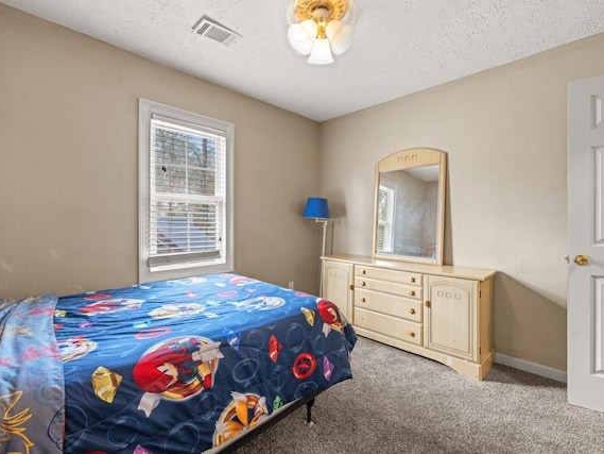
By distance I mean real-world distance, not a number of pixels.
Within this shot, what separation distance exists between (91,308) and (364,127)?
10.4 feet

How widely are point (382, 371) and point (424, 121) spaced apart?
244 centimetres

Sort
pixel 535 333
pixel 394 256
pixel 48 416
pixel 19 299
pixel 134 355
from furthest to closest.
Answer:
pixel 394 256, pixel 535 333, pixel 19 299, pixel 134 355, pixel 48 416

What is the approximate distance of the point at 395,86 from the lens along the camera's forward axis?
291cm

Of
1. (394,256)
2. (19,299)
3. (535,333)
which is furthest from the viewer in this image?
(394,256)

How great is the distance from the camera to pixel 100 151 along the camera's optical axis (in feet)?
7.61

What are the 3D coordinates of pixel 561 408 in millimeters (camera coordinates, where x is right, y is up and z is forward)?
(1695, -1187, 1852)

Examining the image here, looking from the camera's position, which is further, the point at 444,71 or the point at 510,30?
the point at 444,71

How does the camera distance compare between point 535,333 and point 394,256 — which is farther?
point 394,256

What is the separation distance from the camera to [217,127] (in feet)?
9.75

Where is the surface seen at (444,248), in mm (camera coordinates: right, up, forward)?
(1408, -209, 2835)

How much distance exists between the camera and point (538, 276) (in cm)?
231

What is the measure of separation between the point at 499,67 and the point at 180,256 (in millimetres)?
3324

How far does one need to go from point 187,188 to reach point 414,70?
7.75ft

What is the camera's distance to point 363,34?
83.0 inches

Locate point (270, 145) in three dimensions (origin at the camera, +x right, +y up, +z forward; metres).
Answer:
(-0.37, 0.97, 3.45)

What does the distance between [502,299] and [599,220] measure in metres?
0.95

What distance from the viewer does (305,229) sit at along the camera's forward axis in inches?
152

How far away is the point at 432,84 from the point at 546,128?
3.53 feet

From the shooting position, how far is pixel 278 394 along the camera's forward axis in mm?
1467

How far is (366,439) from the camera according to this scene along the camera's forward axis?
5.32 ft

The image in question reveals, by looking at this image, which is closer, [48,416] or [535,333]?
[48,416]

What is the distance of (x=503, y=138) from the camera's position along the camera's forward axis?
8.14ft
